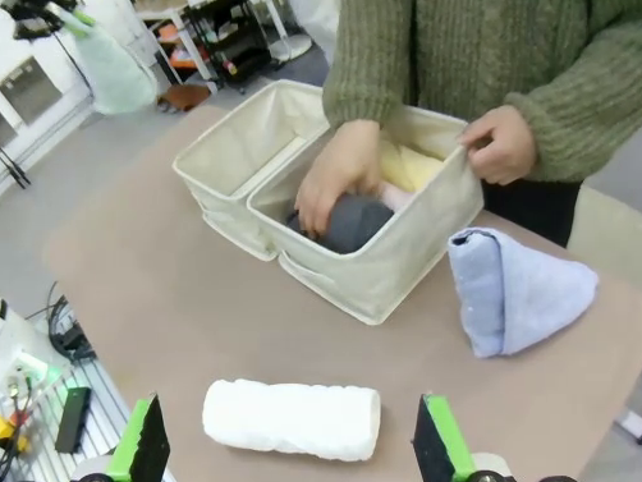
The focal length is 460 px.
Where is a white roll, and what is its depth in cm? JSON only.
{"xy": [293, 418], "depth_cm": 49.5}
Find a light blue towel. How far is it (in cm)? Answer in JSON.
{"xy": [519, 293], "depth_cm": 44.5}
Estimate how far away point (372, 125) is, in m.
0.590
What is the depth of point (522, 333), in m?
0.481
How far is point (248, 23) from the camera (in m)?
2.930
